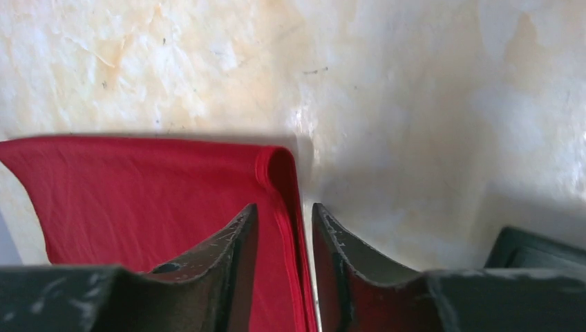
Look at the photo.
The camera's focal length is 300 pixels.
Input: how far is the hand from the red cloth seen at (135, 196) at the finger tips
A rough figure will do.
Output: About 7 inches from the red cloth seen at (135, 196).
